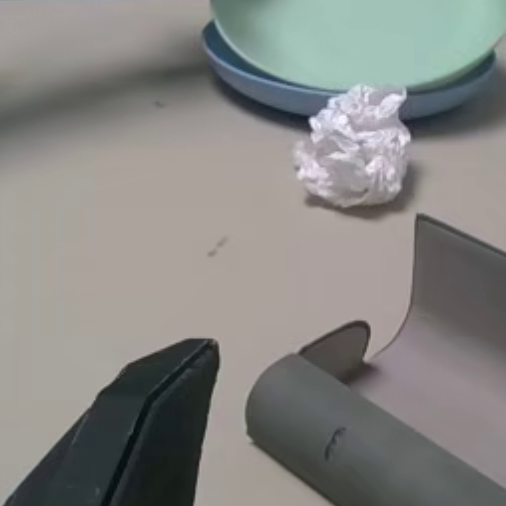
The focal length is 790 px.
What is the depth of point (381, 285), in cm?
33.0
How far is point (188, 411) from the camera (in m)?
0.113
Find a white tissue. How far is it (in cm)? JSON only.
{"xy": [353, 160], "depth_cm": 37.0}
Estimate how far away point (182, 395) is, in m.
0.110
